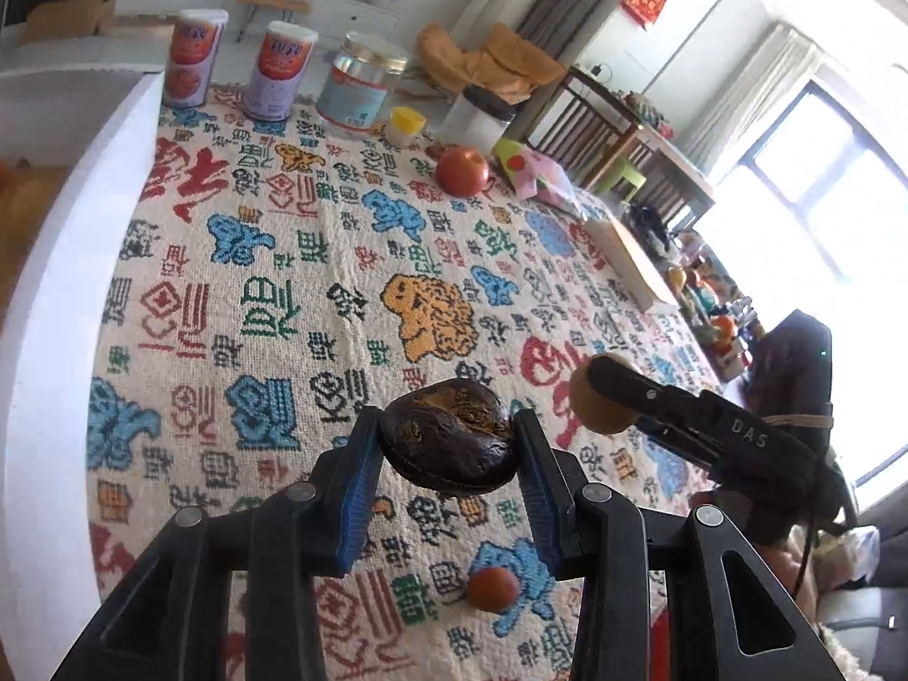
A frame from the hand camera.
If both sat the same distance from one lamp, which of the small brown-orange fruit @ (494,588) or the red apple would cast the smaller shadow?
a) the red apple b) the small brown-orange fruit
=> b)
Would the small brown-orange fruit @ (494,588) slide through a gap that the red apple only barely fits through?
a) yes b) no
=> a)
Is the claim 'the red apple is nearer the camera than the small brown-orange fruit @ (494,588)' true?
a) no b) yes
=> a)
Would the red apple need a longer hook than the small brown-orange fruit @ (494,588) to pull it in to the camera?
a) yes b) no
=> a)
